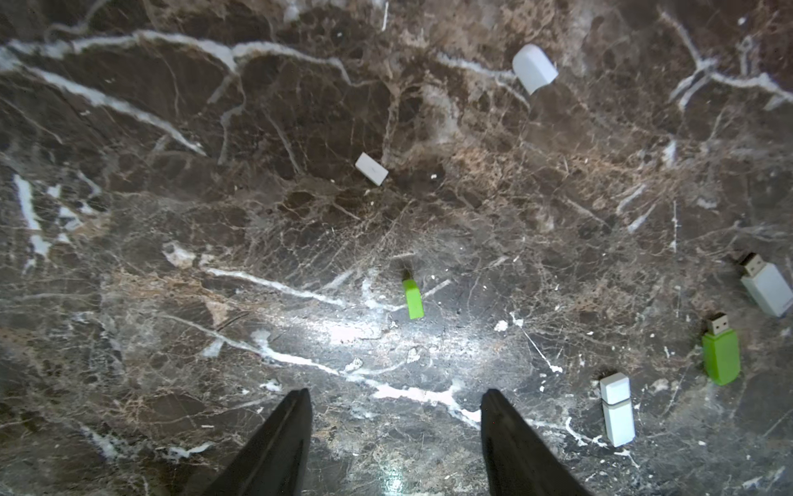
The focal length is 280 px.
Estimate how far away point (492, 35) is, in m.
0.151
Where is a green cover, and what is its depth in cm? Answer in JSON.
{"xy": [720, 345], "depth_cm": 20.2}
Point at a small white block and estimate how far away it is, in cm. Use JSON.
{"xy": [367, 166], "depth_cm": 14.1}
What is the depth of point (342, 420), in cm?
18.9
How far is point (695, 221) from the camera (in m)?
0.189
